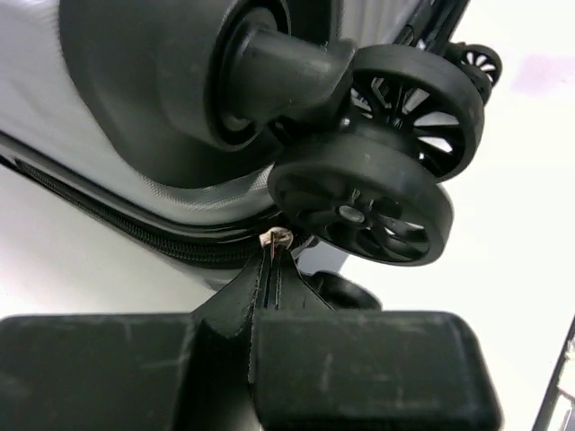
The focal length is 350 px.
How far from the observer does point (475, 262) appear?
0.277 metres

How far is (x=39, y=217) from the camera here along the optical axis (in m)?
0.302

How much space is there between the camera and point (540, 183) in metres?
0.309

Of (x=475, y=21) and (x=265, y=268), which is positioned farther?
(x=475, y=21)

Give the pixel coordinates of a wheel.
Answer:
(359, 202)

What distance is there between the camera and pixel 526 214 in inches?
11.63

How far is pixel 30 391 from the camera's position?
29 mm

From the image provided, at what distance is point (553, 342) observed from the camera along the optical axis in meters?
0.250

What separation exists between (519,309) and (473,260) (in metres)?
0.047

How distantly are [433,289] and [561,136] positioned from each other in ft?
0.691

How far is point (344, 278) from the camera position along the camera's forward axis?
0.266 m

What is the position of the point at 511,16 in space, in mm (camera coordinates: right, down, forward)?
(263, -237, 413)

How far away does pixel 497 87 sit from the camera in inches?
14.21

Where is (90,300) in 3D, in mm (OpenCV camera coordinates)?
(-156, 66, 267)

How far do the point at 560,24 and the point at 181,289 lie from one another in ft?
1.654

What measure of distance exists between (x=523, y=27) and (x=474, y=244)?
0.296 m

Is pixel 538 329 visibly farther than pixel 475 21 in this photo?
No

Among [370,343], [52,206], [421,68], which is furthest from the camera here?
[52,206]
